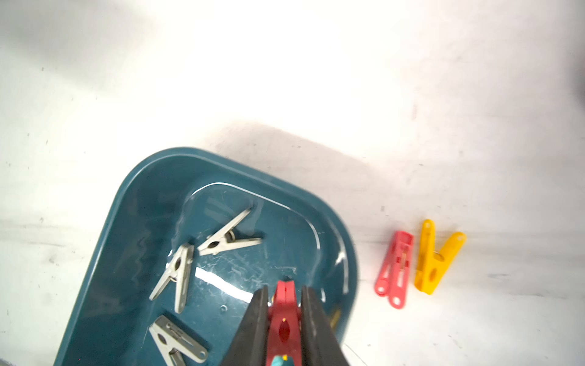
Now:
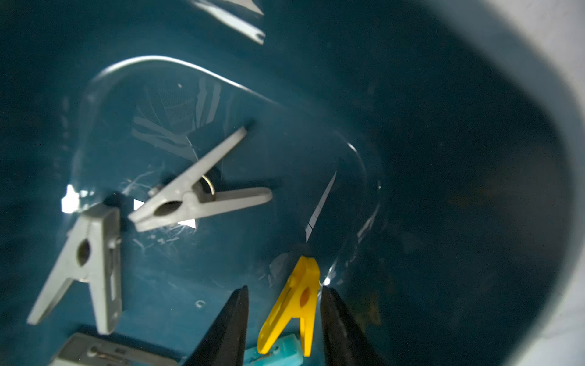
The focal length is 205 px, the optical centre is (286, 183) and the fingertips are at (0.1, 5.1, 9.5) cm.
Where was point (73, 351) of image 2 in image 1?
[160, 323]
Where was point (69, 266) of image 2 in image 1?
[171, 270]
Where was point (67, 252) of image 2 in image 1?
[171, 263]
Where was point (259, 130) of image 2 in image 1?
[256, 210]
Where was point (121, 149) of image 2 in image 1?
[198, 219]
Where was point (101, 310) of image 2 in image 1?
[177, 298]
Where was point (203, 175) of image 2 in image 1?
[229, 230]
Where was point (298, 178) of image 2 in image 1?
[276, 232]
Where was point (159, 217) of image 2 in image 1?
[209, 248]
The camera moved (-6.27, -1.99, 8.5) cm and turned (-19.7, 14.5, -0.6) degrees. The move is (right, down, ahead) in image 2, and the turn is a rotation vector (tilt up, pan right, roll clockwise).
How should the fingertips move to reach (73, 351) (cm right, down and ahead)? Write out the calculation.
Same point in image 1: (160, 323)
Lens distortion: small
Corrected for the turn = (160, 323) rotated by (19.7, -14.5, 0.6) degrees = (104, 251)
Disparity in y = 251 − 351 = -100 px
Pixels from centre = 251 − 183 = 68 px
Depth = (focal length × move down − pixels from centre × move ahead) ÷ disparity = (205 × (-1.99) − 68 × 8.5) ÷ (-100) = (-407.95 − 578) ÷ (-100) = -985.95 ÷ (-100) = 9.9 cm
Right of the camera ≈ -10.3 cm
Down from the camera ≈ 7.6 cm
From the fingertips = (right, down, depth) − fingertips = (-10.3, 7.6, 9.9) − (0.1, 5.1, 9.5) = (-10.4, 2.5, 0.4) cm
Between the fingers? no
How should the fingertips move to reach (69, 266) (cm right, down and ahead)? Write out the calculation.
Same point in image 1: (171, 270)
Lens distortion: small, but non-square pixels can throw off triangulation
Estimated depth ≈ 8.2 cm
Right of the camera ≈ -8.7 cm
Down from the camera ≈ 3.1 cm
From the fingertips = (right, down, depth) − fingertips = (-8.7, 3.1, 8.2) − (0.1, 5.1, 9.5) = (-8.8, -2.0, -1.3) cm
Between the fingers? no
